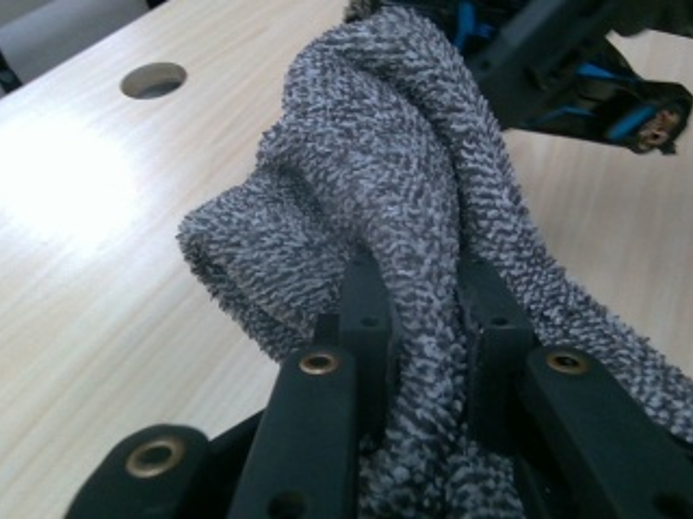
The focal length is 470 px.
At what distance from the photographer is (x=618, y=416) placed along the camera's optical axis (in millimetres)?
55

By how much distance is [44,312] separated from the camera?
24.4cm

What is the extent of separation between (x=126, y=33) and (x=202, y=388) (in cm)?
33.9

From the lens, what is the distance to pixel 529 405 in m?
0.066

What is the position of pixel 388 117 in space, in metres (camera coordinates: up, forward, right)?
(0.028, 0.094, 0.009)

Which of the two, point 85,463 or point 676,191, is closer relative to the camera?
point 85,463

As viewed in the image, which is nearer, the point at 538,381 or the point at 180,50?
the point at 538,381

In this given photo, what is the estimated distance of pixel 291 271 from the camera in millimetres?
99

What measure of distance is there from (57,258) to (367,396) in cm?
25.0

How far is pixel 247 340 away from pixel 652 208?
24.0cm

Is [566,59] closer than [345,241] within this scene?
No

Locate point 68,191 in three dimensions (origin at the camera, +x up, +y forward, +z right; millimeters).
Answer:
(42, 296, -170)

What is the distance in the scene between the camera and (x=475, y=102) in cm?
9.6

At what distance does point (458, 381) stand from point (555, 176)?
24.5cm

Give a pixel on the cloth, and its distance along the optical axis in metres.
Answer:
(397,204), 0.086 metres

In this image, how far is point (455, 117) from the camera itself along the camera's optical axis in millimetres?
95

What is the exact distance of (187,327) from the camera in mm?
234

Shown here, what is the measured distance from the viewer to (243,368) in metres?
0.220
